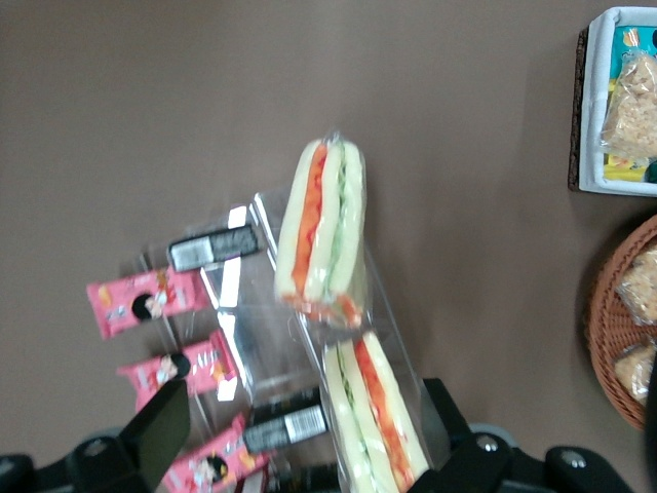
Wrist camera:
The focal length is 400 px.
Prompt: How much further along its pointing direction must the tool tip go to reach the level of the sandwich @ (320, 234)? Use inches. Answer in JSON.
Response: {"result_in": 4.3}

